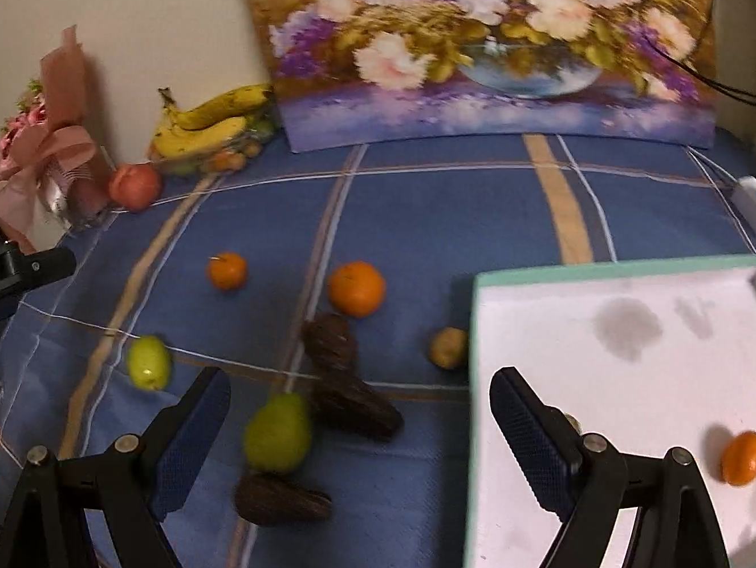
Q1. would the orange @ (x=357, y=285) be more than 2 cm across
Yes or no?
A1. Yes

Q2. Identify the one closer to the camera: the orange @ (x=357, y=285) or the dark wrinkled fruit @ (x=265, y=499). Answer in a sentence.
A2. The dark wrinkled fruit is closer.

